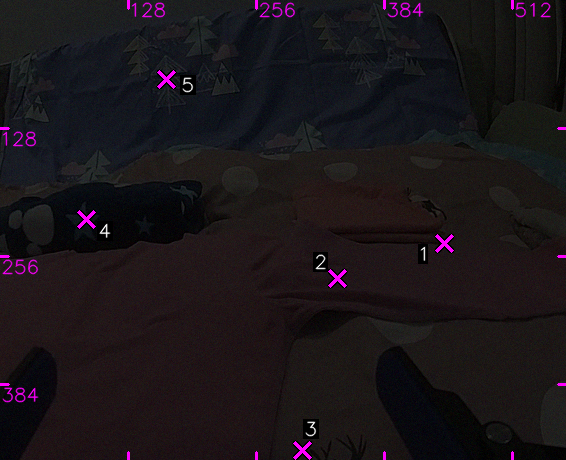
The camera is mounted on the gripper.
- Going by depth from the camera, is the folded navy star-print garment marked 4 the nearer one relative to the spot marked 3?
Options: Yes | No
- No
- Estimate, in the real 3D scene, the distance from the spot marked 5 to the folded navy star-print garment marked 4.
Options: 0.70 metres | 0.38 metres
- 0.70 metres
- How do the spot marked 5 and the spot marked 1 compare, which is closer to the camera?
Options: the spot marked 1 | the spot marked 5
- the spot marked 1
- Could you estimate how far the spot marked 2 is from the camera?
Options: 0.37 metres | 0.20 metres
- 0.37 metres
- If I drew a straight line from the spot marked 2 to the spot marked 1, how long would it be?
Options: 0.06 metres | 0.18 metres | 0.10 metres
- 0.18 metres
